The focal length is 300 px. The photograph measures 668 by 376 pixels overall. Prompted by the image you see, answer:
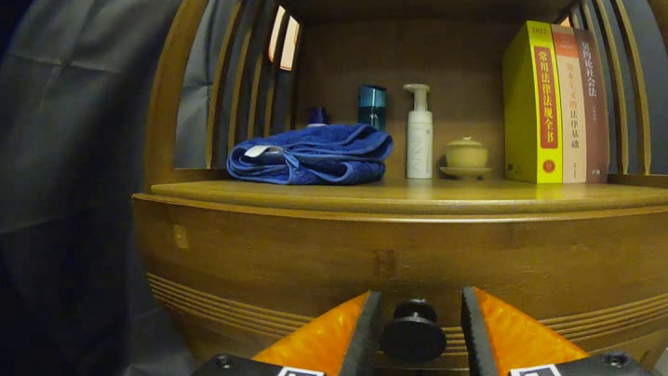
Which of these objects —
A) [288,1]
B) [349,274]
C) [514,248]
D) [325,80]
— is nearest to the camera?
[514,248]

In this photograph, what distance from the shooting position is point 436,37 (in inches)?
22.48

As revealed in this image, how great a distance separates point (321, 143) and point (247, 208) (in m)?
0.161

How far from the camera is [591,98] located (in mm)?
318

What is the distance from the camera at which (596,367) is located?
47mm

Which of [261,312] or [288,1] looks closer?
[261,312]

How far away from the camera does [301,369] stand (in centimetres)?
8.4

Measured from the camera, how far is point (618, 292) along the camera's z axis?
16.1cm

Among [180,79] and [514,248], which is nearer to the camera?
[514,248]

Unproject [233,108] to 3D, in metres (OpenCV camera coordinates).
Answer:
(-0.168, -0.139, 0.460)

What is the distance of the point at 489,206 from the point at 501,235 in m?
0.028

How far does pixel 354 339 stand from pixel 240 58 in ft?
1.640

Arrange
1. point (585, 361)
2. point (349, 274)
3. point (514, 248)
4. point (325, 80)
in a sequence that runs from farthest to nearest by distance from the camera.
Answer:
point (325, 80)
point (349, 274)
point (514, 248)
point (585, 361)

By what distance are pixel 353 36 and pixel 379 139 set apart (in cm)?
37.4

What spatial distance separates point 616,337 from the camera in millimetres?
159

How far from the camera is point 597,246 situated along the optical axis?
166mm

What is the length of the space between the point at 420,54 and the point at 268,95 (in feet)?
1.110

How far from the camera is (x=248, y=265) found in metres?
0.255

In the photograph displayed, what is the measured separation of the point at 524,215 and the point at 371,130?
305 mm

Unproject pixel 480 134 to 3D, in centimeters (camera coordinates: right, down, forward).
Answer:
(29.4, -12.6, 56.0)

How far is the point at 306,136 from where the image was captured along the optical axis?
0.401 m

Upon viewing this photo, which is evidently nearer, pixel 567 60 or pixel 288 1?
pixel 567 60

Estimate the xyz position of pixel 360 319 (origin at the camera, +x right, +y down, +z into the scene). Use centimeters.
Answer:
(0.8, 6.4, 11.9)
